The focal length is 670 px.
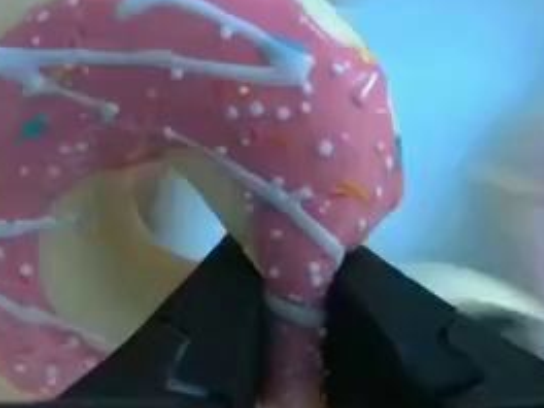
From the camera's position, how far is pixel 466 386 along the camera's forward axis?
64mm

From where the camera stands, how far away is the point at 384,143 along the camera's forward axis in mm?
90

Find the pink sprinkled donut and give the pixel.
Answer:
[157, 176]

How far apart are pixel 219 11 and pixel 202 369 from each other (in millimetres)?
42

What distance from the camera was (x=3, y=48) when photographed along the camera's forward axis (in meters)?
0.082

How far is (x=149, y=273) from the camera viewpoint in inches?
4.22

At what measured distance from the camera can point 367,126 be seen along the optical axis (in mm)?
87

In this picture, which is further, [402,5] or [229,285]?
[402,5]

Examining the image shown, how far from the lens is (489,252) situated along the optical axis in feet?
0.700

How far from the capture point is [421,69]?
0.679ft

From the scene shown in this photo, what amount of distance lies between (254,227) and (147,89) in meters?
0.022

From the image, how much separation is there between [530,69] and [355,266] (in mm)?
152

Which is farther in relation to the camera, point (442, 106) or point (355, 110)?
point (442, 106)

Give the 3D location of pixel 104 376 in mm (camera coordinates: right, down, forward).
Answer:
(-16, 16, 63)

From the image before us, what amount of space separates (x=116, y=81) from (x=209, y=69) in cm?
1.2

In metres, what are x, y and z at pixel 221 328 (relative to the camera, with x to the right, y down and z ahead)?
(-0.006, 0.013, 0.073)

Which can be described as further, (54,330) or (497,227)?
(497,227)

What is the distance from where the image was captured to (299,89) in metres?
0.083
